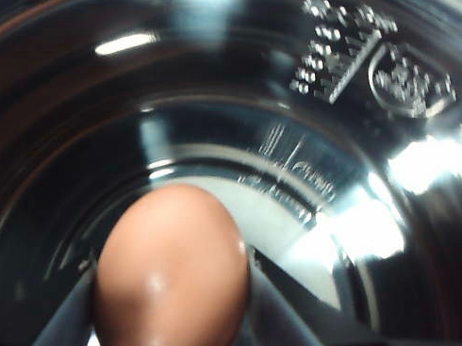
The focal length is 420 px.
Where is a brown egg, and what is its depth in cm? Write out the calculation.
Location: (173, 287)
Opposite edges: (94, 288), (247, 288)
Size in pixels = 247 - 94 = 153 px
Physical size ≈ 3.9 cm
Depth = focal length · physical size / size in pixels = 420 · 3.9 / 153 = 10.7 cm
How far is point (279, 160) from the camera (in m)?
0.188
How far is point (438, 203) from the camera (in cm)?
14.9
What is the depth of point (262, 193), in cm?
19.9
